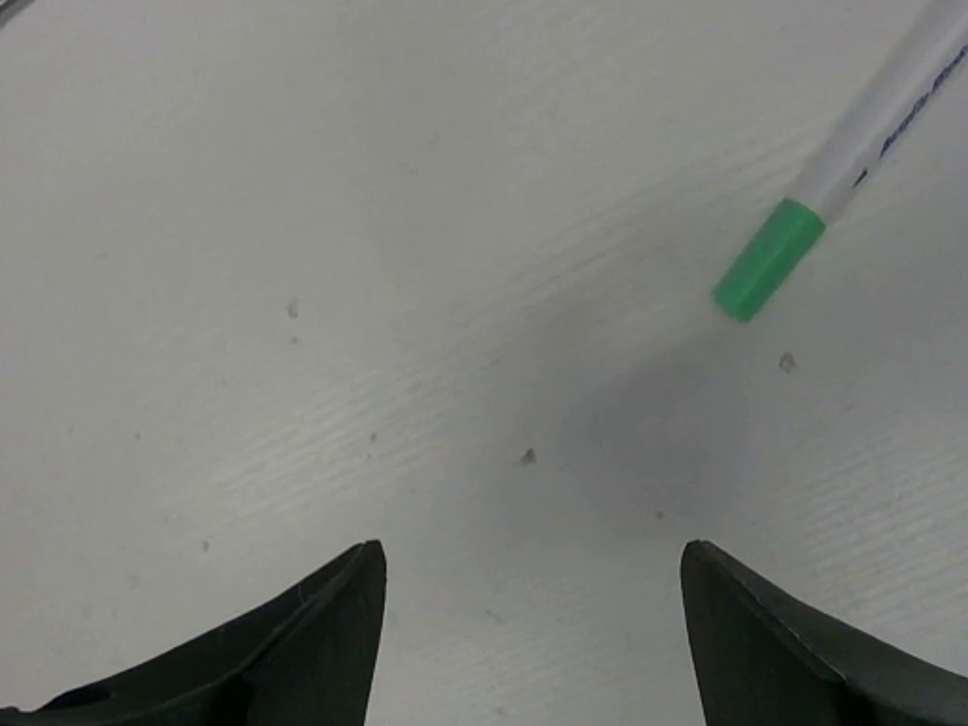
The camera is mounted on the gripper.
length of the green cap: 3.3 cm
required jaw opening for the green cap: 1.3 cm
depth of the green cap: 18.8 cm
